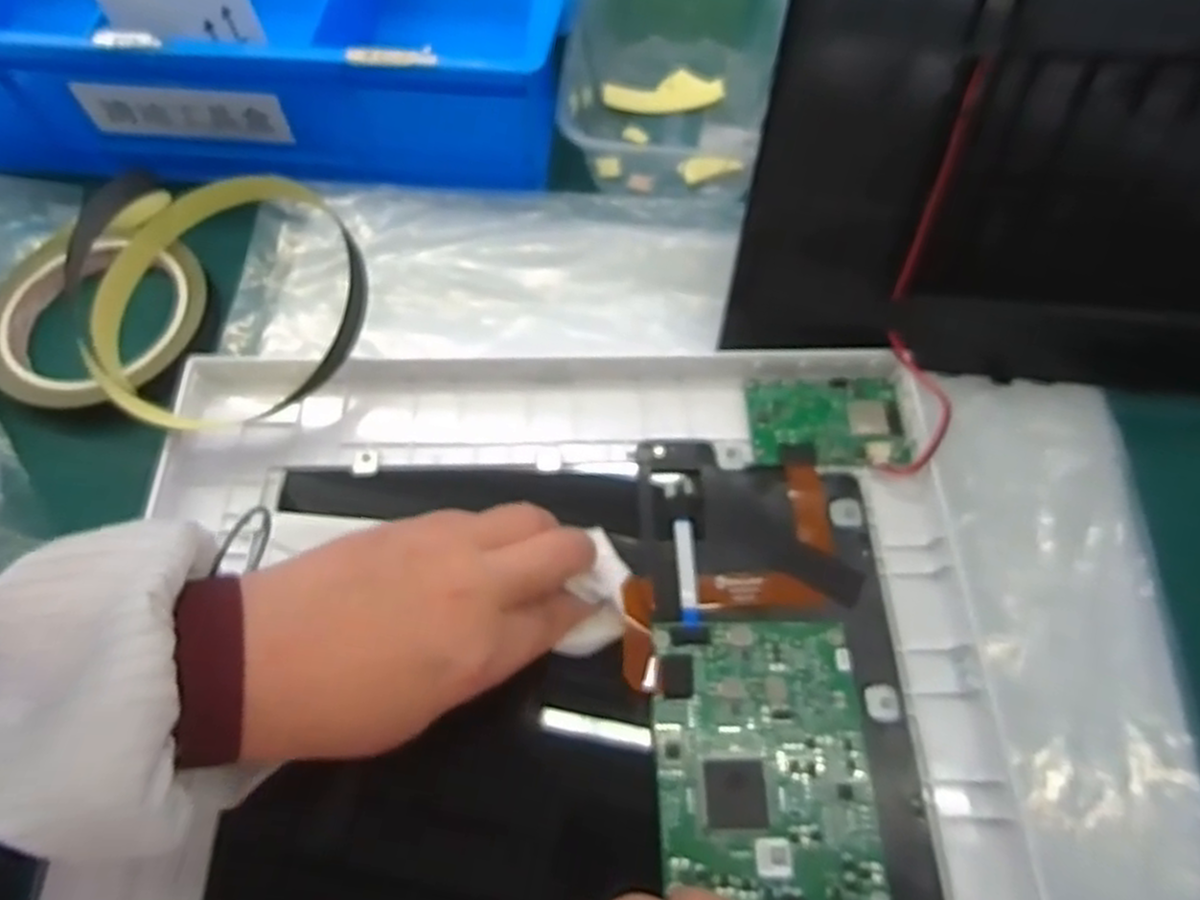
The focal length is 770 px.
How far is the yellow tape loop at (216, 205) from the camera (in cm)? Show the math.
Endpoints: (90, 306), (366, 306)
True span ≈ 12.5 cm
Span in pixels = 366 - 90 = 276 px
Depth = focal length × true span / span in pixels = 770 × 12.5 / 276 = 34.9 cm
